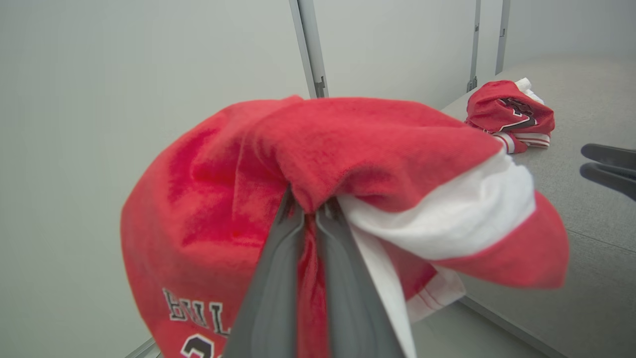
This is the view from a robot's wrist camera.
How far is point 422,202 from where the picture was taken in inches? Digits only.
3.1
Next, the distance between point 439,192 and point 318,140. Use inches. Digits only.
1.7
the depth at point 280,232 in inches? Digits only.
2.9
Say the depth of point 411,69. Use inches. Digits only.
40.3
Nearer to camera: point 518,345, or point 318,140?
point 318,140
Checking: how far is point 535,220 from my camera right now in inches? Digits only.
3.2
